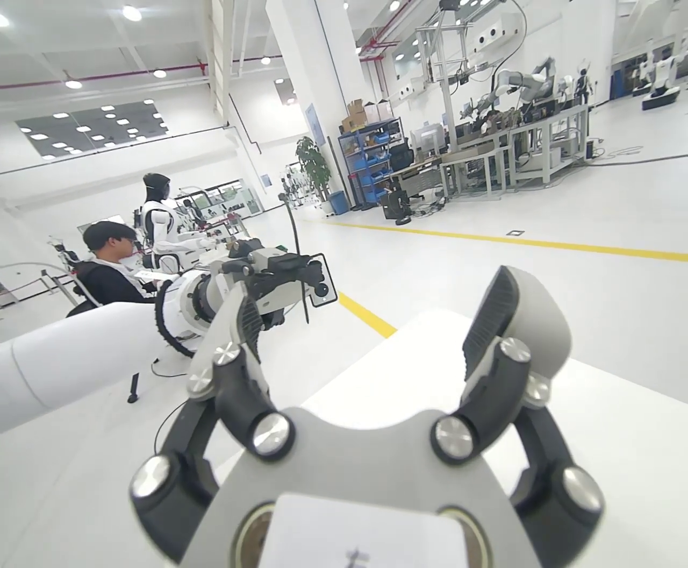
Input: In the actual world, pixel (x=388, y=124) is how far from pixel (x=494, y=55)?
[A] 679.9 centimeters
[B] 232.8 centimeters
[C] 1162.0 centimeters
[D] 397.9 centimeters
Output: [B]
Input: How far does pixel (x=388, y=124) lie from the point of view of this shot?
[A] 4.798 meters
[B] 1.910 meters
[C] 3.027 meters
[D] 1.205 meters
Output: [A]
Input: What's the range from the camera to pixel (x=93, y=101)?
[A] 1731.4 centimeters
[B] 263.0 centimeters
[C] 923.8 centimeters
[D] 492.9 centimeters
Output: [D]
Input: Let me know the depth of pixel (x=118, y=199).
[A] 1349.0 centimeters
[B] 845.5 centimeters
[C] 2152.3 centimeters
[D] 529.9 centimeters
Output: [D]
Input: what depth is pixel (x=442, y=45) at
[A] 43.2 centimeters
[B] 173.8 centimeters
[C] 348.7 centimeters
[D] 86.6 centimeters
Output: [C]
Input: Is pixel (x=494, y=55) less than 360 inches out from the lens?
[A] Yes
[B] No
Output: [A]
